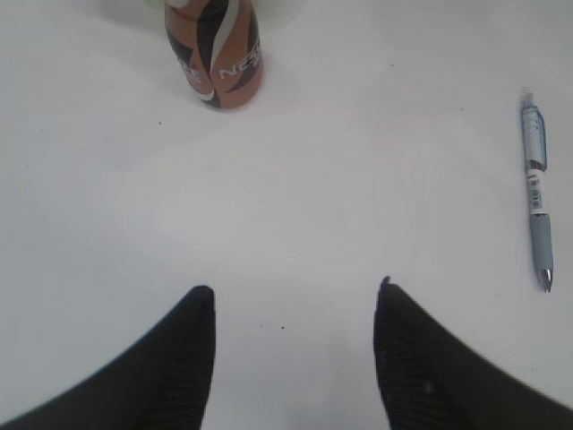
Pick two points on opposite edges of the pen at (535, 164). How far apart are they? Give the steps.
Actual size ≈ 15.1 cm
Edges: (530, 93), (546, 291)
Size in the image = √((546 − 530)² + (291 − 93)²) = 199 px
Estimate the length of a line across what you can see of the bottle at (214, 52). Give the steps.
Actual size ≈ 5.3 cm
Edges: (178, 57), (259, 46)
Size in the image = √((259 − 178)² + (57 − 46)²) = 82 px
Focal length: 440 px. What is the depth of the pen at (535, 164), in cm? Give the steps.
Depth = focal length × actual size ÷ size in the image = 440 × 15.1 ÷ 199 = 33.4 cm
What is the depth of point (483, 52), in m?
0.36
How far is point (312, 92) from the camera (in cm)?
35.0
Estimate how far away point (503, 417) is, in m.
0.06
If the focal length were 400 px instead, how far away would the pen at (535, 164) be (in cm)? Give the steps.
Depth = focal length × actual size ÷ size in the image = 400 × 15.1 ÷ 199 = 30.4 cm
